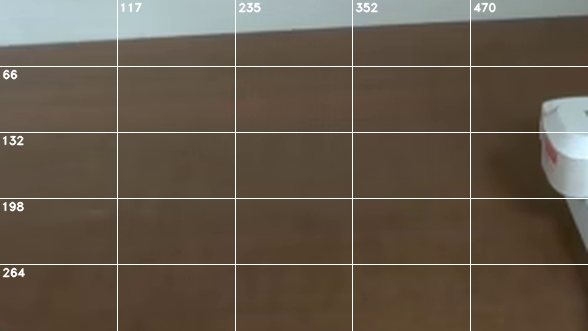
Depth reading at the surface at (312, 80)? Roughly 547 millimeters
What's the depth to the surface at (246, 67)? Roughly 575 millimeters
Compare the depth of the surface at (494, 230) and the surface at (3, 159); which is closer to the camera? The surface at (494, 230)
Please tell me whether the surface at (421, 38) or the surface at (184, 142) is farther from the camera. The surface at (421, 38)
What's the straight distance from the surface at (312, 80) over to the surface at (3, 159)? Roughly 221 millimeters
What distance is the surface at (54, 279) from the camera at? Roughly 383 millimeters
